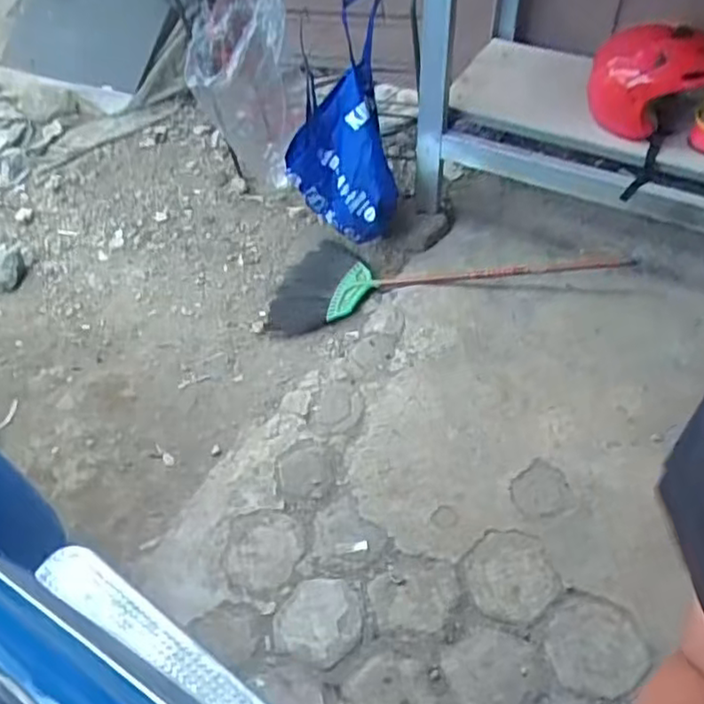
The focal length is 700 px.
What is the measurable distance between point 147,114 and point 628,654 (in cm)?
238.3

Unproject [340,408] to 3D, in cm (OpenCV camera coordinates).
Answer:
(-3.0, 14.7, 179.6)

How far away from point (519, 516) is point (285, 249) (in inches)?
44.32

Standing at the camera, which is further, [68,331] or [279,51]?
[68,331]

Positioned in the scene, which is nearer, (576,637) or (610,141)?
(576,637)

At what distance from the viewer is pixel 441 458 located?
1663 mm

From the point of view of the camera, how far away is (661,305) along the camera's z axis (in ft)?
5.89

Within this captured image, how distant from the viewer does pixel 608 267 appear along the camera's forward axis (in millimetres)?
1862

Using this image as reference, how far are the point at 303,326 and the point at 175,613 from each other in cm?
87.4

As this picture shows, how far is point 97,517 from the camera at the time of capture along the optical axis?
168.5 cm

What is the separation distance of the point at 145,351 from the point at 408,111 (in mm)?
1112

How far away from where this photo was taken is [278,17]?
1779 mm

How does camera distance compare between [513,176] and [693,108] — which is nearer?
[693,108]

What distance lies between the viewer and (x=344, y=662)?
1398 mm

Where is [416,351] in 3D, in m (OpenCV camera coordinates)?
(0.172, -0.002, 1.854)

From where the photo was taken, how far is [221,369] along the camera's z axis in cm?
198.0

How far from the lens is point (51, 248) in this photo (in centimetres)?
237.5

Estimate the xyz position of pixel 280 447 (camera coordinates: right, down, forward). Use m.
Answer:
(-0.181, 0.242, 1.748)

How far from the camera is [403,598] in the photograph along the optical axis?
146.8 centimetres

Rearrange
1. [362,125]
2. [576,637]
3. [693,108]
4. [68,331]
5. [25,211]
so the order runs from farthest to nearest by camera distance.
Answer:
[25,211] → [68,331] → [362,125] → [693,108] → [576,637]

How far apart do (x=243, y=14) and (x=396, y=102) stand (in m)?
0.54

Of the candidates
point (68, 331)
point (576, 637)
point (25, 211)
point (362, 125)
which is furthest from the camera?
point (25, 211)

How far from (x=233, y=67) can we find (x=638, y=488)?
1459 mm
